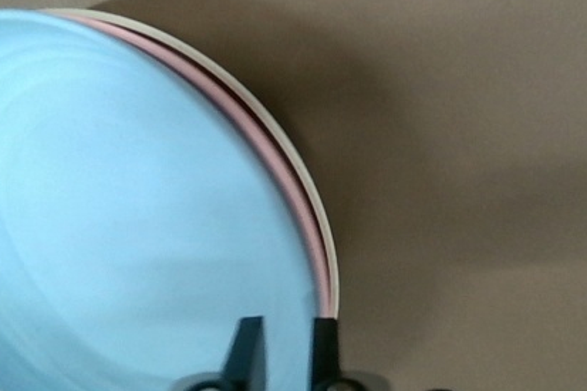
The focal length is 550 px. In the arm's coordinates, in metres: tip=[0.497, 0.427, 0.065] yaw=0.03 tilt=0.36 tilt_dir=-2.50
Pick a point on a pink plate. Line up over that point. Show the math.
Pink plate: at (279, 179)
Where the gripper would land: (341, 247)
Gap right in the picture ~ -0.008 m
Gap up in the picture ~ 0.047 m
Picture right, in the arm's axes = (cos(yaw), sin(yaw)) = (cos(0.03), sin(0.03)) = (1.000, 0.030)
Picture up, in the arm's axes = (-sin(yaw), cos(yaw)) = (-0.030, 1.000)
Move = gap right * picture right + gap up * picture up = -0.008 * (1.000, 0.030) + 0.047 * (-0.030, 1.000) = (-0.009, 0.047) m
Goal = tip + move = (0.497, 0.427) + (-0.009, 0.047) = (0.488, 0.474) m
Length of the move = sqrt((-0.009)**2 + 0.047**2) = 0.048 m
Lined up before the move (within 0.02 m)? 0.048 >= 0.02, so no
